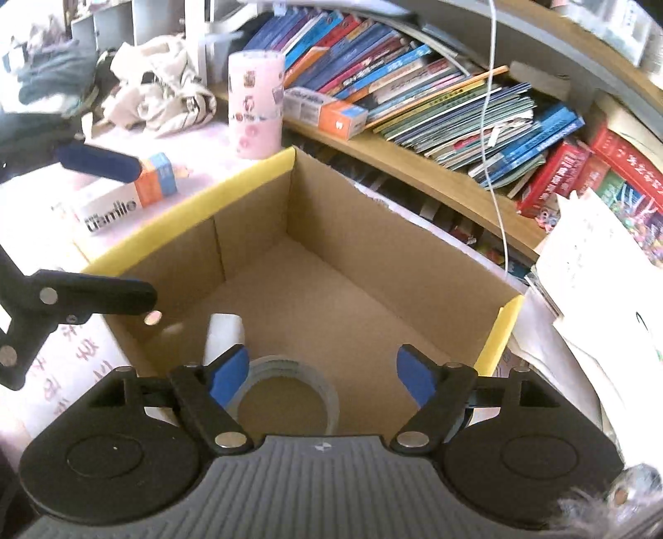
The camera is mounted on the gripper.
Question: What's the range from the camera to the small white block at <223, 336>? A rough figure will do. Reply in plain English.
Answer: It's 234 mm away.

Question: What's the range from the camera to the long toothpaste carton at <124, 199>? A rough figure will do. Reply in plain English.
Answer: It's 341 mm away.

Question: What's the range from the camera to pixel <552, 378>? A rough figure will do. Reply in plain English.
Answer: It's 217 mm away.

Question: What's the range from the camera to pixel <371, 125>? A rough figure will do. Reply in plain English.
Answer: It's 452 mm away.

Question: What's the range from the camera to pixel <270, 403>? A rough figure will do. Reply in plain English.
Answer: It's 250 mm away.

